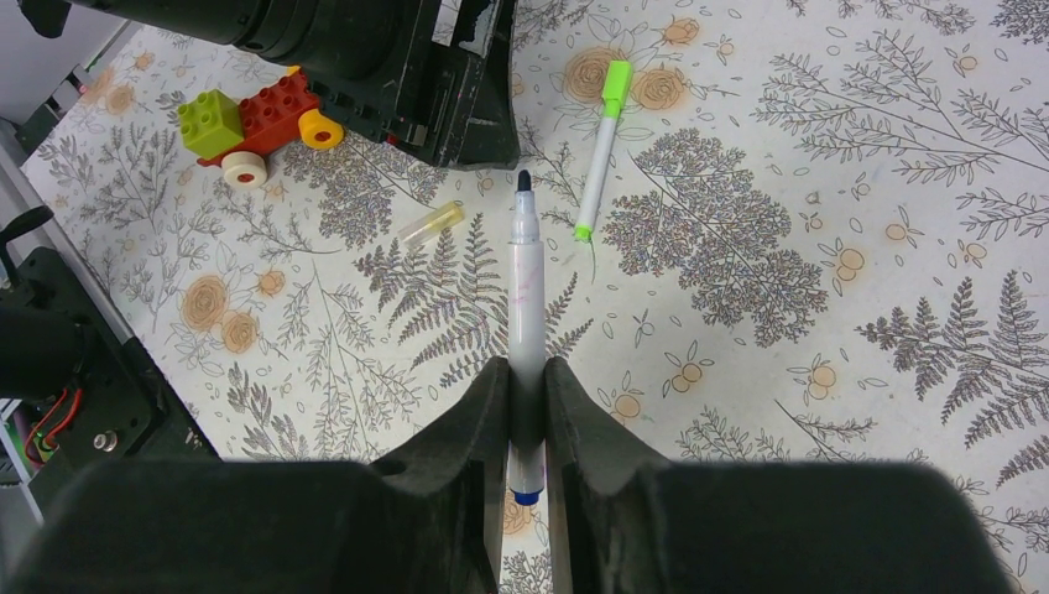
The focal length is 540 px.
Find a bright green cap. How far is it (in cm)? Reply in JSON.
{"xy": [621, 68], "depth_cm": 30.6}
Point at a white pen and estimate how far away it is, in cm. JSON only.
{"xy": [526, 345], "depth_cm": 13.1}
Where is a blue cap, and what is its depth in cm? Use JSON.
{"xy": [522, 495], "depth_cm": 13.6}
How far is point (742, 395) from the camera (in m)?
0.26
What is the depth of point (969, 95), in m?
0.26
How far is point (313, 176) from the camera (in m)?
0.37
